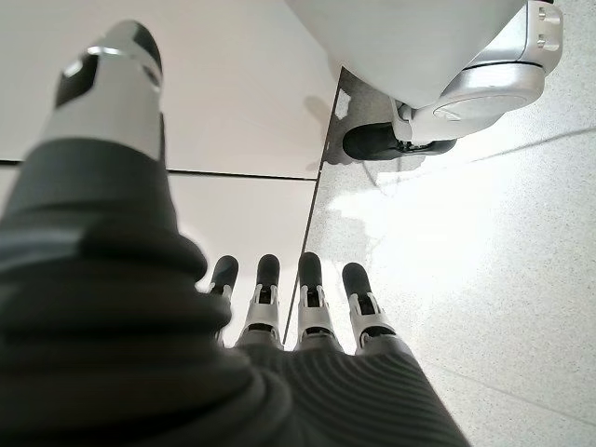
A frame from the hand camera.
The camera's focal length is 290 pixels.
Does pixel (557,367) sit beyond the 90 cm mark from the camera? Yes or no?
No.
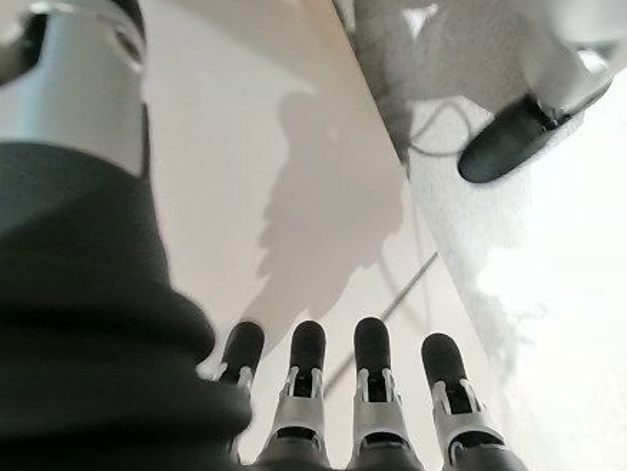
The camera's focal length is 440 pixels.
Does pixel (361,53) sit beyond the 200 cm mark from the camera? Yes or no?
No.
